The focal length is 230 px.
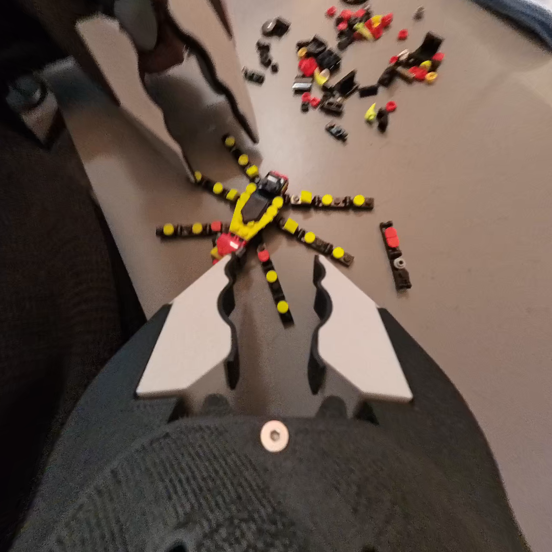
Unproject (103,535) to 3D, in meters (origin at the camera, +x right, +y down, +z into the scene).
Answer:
(-0.028, 0.042, 0.038)

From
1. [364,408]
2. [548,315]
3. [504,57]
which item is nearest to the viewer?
[364,408]

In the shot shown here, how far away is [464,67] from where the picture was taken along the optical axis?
0.670 ft

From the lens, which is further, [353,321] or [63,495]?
[353,321]

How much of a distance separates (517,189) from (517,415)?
15.8cm

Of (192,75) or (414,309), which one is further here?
(192,75)

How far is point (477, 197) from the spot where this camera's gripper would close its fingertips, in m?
0.16

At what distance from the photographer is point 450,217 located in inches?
6.93

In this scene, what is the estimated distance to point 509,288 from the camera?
0.527 ft

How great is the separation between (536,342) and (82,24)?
0.34m

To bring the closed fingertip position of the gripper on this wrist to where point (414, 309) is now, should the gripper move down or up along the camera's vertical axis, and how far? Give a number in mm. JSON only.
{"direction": "down", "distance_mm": 38}

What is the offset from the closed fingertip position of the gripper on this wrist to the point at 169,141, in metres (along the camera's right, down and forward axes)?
(-0.078, -0.085, 0.018)

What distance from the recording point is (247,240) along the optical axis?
0.573 feet

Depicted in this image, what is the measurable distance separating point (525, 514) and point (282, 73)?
0.37m

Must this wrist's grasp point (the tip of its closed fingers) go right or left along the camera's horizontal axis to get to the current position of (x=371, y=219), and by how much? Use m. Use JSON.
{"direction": "right", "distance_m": 0.076}

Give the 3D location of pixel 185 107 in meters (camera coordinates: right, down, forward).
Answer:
(-0.089, -0.165, 0.228)

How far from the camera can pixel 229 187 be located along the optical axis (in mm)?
202

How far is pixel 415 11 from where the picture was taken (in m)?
0.22

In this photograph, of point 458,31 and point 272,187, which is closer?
point 272,187

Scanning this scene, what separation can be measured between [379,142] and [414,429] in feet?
0.70

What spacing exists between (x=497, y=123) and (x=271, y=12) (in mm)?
247

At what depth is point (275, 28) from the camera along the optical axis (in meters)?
0.23

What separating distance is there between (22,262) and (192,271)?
103mm

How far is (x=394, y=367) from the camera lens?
68 millimetres

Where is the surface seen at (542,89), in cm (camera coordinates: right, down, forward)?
(21.9, -15.3, 19.1)

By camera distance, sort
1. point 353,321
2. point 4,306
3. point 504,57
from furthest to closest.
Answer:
point 504,57 → point 4,306 → point 353,321

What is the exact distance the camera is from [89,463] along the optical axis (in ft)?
0.16
